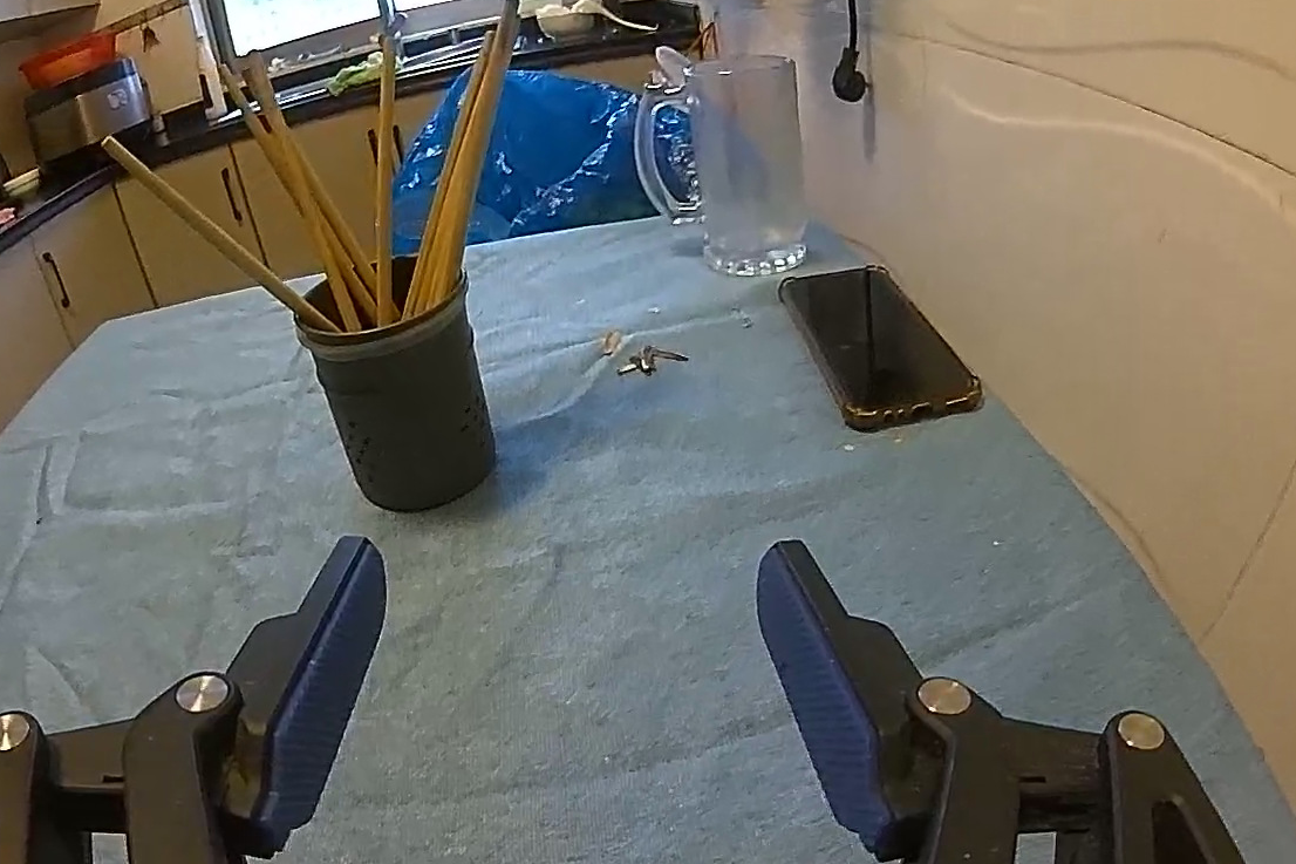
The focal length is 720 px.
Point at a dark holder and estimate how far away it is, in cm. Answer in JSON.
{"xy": [403, 389], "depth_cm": 30.7}
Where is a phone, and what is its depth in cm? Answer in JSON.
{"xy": [885, 362], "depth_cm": 37.4}
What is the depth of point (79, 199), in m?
1.349
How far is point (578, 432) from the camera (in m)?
0.377
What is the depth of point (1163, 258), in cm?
30.5
